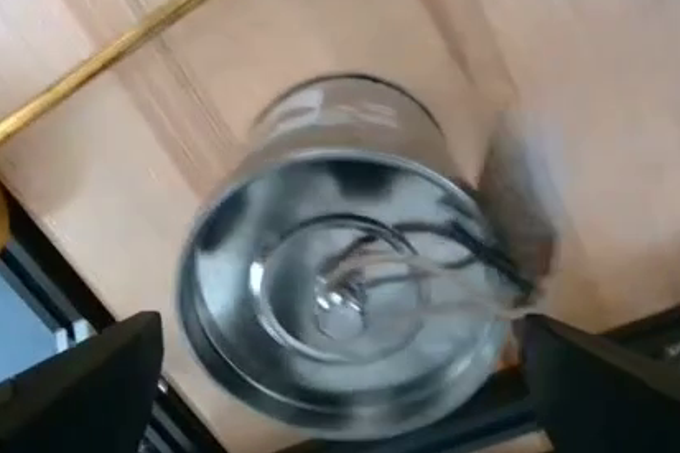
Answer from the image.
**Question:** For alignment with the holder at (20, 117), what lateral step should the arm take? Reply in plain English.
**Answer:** It comes to 10.0 cm to the left.

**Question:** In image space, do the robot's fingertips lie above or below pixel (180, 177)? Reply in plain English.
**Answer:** In the picture, the robot's fingertips are below pixel (180, 177).

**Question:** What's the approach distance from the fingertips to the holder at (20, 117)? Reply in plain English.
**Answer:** Estimated 7.8 cm.

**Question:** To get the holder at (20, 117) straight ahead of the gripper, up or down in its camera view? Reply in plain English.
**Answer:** Go up to aim at the holder at (20, 117).

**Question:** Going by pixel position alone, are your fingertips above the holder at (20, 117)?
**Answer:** No.

